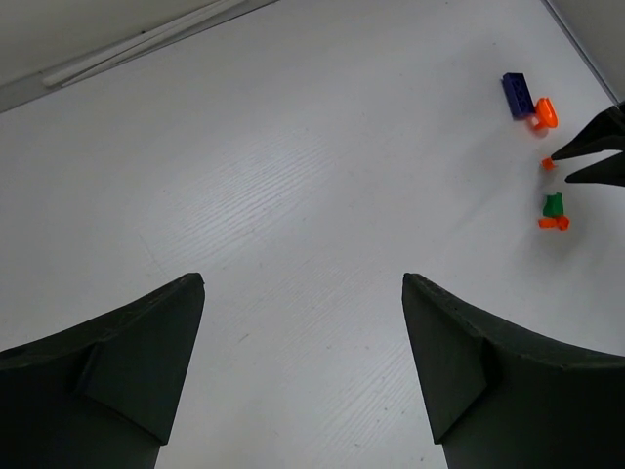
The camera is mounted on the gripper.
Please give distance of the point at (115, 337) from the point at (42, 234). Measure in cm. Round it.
about 28 centimeters
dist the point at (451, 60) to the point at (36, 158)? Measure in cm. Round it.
about 49 centimeters
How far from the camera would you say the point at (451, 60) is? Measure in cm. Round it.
about 51 centimeters
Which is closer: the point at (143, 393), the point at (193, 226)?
the point at (143, 393)
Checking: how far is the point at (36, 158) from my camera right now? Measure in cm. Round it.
about 31 centimeters
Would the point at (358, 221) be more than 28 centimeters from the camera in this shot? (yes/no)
yes
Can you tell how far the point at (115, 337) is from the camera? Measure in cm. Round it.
about 9 centimeters
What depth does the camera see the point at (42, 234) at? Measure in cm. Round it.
about 30 centimeters
